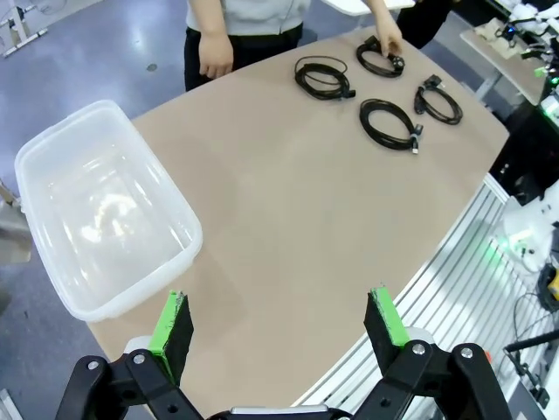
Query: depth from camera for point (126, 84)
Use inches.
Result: Point (126, 84) sits about 70.5 in away.
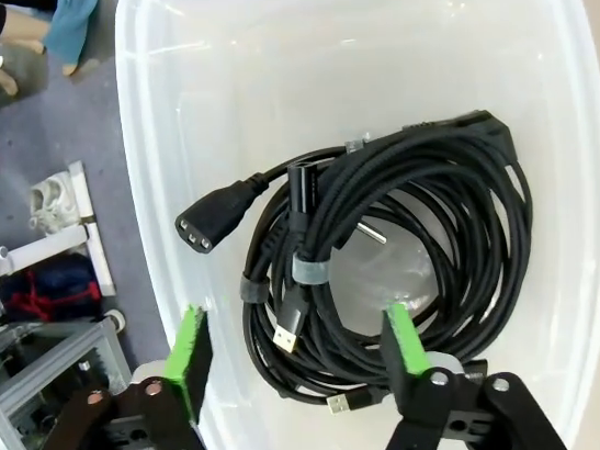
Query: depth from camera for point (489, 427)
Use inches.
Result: Point (489, 427) sits about 3.6 in away.
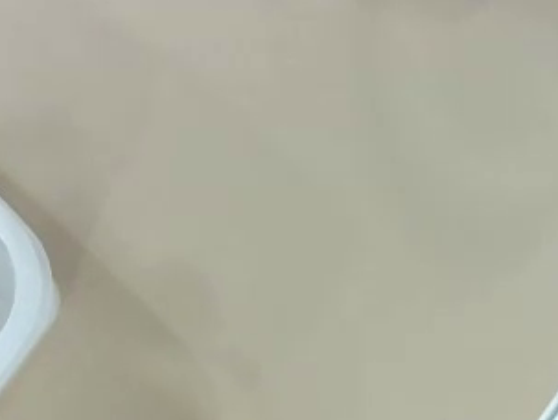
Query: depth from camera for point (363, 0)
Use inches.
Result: Point (363, 0) sits about 16.4 in away.
